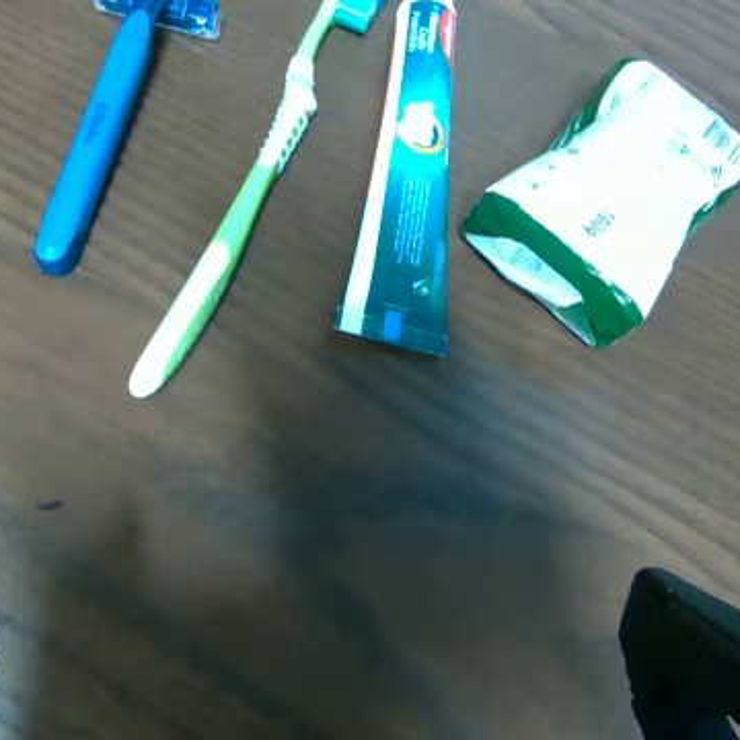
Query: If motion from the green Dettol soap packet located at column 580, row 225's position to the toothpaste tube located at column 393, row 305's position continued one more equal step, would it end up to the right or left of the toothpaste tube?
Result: Left
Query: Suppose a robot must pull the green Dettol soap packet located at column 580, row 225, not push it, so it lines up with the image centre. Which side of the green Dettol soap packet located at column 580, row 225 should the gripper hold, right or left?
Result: Left
